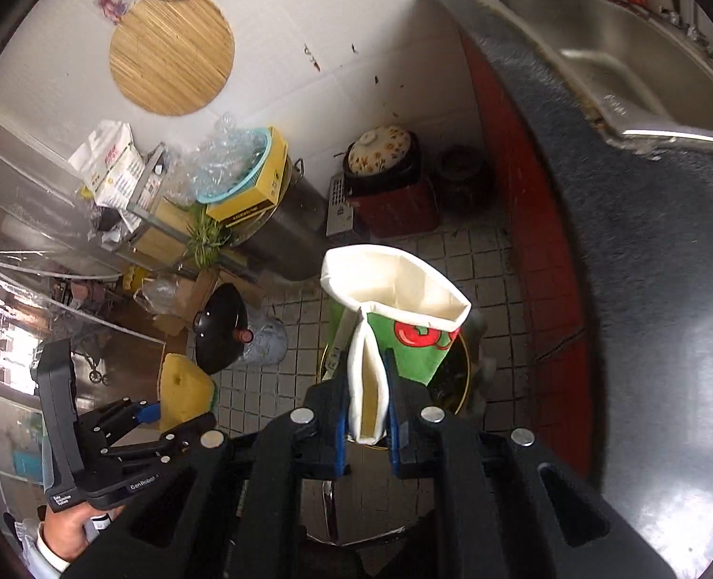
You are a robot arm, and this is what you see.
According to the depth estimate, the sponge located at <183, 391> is 8 inches from the camera.
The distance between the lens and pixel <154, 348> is 63 inches.
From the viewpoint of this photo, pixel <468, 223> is 38 inches away.
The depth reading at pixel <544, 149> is 6 inches.
